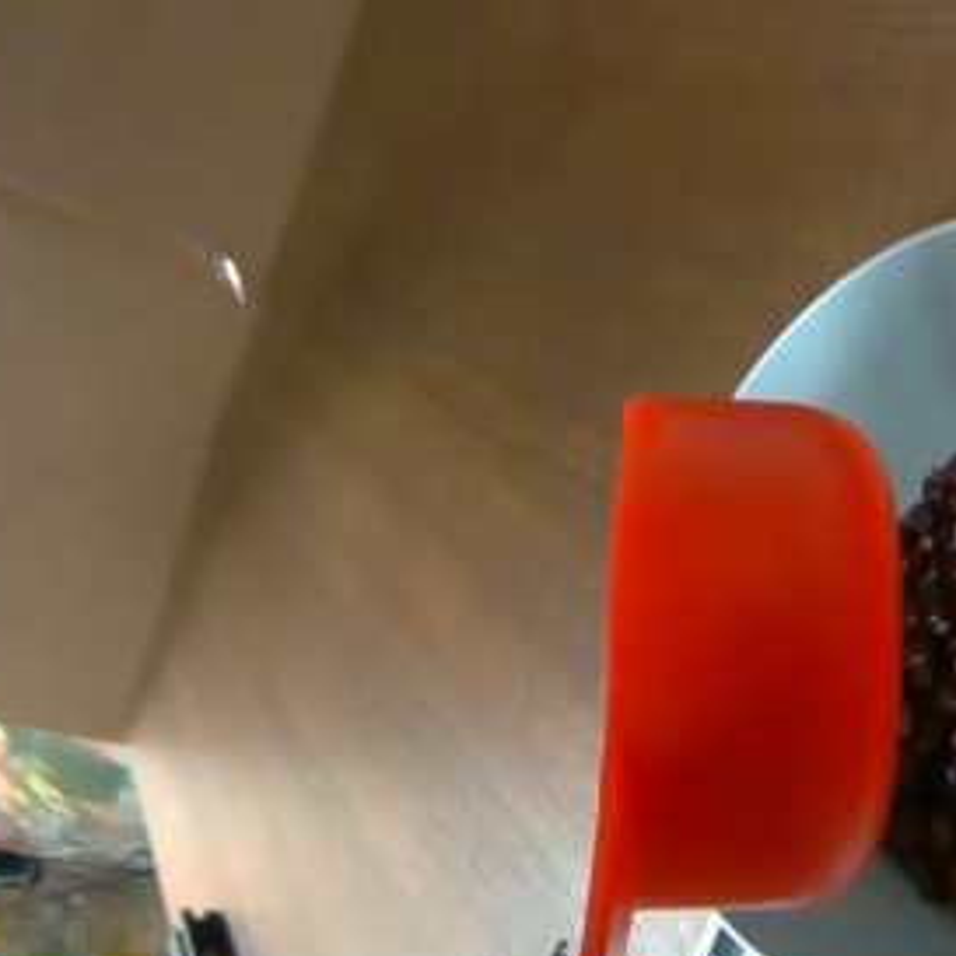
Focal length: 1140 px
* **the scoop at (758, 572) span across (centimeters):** 2.7
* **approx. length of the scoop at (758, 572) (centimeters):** 5.0
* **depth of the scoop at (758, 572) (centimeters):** 10.5
